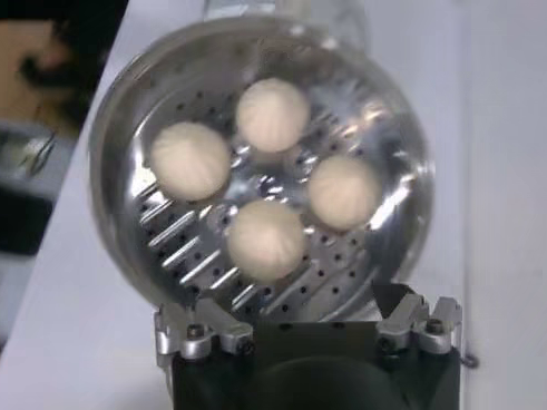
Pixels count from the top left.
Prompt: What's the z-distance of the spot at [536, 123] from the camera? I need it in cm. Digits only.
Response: 65.5

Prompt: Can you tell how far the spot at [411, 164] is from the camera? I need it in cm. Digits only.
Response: 34.6

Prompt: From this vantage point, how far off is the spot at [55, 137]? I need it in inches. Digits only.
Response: 41.8

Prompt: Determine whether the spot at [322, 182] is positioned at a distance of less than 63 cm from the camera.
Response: Yes

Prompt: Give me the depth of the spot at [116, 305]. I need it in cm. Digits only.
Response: 47.0

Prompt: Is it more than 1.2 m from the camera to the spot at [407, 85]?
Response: No

